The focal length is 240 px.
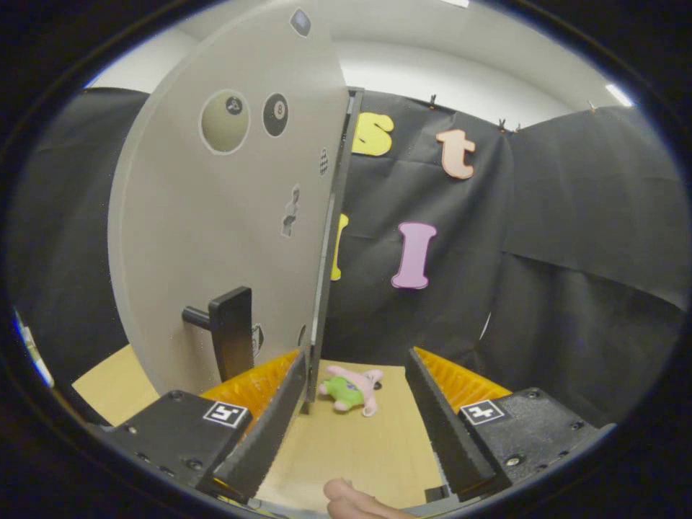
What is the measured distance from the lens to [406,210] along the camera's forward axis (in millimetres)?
881

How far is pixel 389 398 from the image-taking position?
28.14 inches

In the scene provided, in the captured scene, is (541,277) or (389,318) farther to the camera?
(389,318)

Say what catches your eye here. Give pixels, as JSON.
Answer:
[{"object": "tall grey shoe cabinet door", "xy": [218, 231]}]

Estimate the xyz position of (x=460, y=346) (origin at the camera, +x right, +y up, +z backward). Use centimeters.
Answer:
(52.3, -45.0, -92.0)

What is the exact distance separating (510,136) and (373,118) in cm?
62.6

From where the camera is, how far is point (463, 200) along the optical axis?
32.75 inches

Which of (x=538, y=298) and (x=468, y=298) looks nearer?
(x=538, y=298)

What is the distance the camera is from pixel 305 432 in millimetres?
489

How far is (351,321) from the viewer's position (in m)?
0.972

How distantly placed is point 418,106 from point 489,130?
342mm

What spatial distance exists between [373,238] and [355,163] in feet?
1.163

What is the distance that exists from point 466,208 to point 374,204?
1.228 feet

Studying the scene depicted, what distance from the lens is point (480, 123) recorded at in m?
0.755

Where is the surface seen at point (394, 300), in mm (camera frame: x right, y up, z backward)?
(199, -194, -939)

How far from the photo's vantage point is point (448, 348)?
3.062 ft

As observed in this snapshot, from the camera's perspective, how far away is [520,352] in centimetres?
66.0
